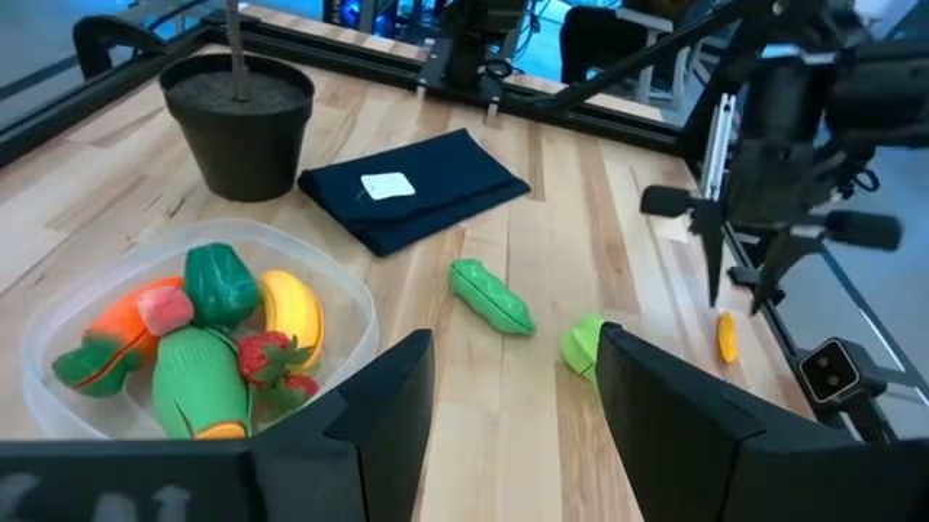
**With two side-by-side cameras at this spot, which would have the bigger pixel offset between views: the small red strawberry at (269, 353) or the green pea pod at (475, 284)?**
The small red strawberry.

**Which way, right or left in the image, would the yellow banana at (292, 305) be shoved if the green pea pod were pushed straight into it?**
Left.

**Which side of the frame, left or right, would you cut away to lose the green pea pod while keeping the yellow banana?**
Right.

